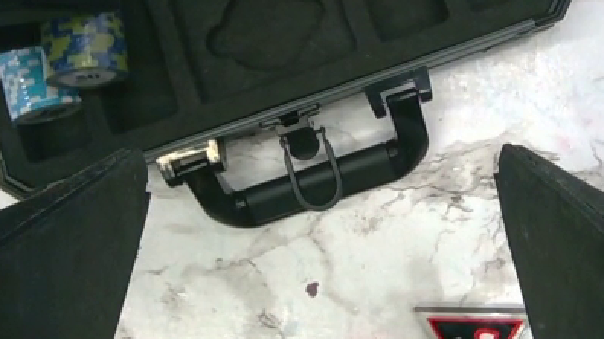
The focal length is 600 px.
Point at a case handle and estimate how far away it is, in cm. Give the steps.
Location: (314, 188)
Edge pixels: (204, 209), (424, 127)
Size in pixels = sqrt((424 - 204)^2 + (209 - 127)^2) = 235 px
True size: about 13.6 cm
Depth = focal length * true size / size in pixels = 600 * 13.6 / 235 = 34.7 cm
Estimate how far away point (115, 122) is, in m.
0.33
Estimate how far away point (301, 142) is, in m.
0.35
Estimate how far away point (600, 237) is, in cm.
8.9
